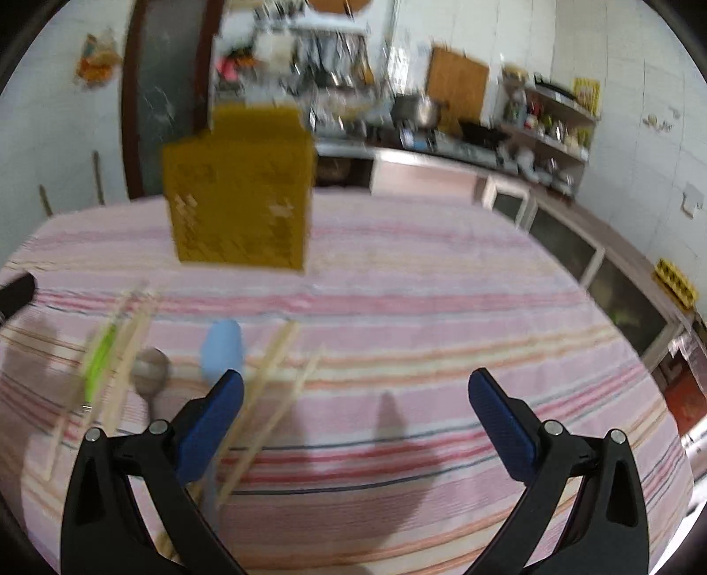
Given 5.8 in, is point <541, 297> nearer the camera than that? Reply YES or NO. NO
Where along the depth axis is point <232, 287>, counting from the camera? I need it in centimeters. About 24.3 cm
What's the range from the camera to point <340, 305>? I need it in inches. About 9.5 in
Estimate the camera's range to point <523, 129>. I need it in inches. About 50.8 in
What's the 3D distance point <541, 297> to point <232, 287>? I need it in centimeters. About 35.9 cm
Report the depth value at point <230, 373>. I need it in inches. About 3.8 in
